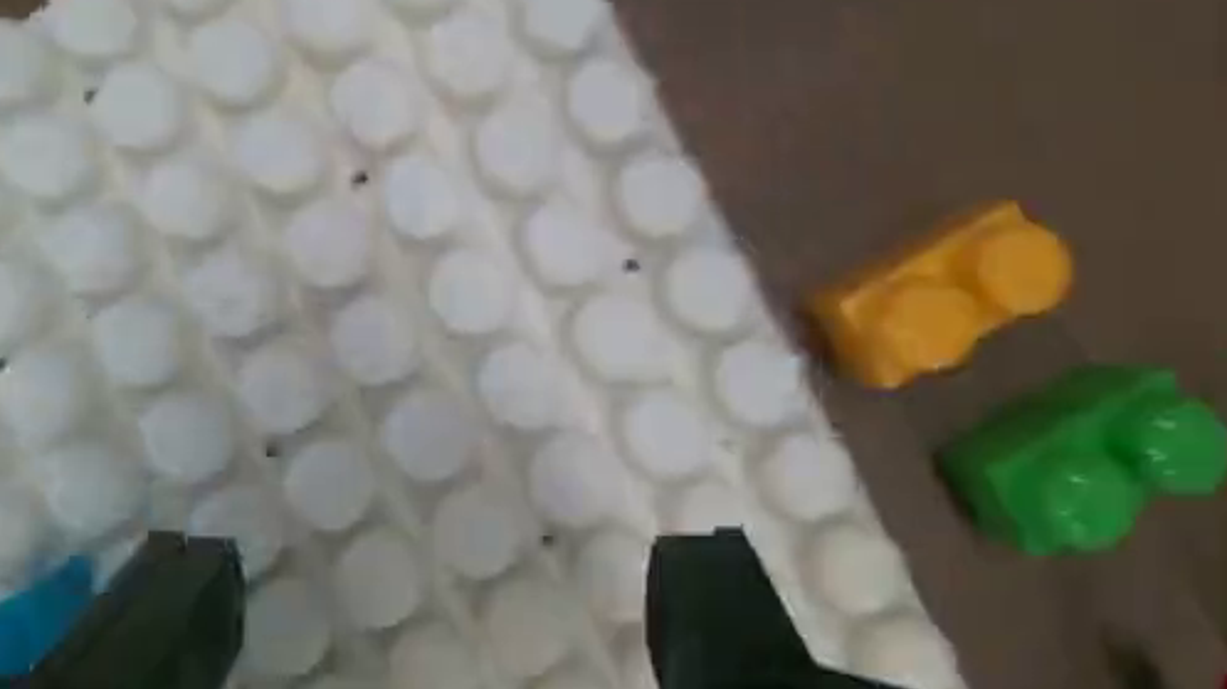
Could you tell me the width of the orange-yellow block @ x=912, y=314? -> 3.7cm.
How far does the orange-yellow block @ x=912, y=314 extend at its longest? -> 7.1cm.
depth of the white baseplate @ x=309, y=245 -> 28.2cm.
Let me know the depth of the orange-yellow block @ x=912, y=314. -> 27.0cm.
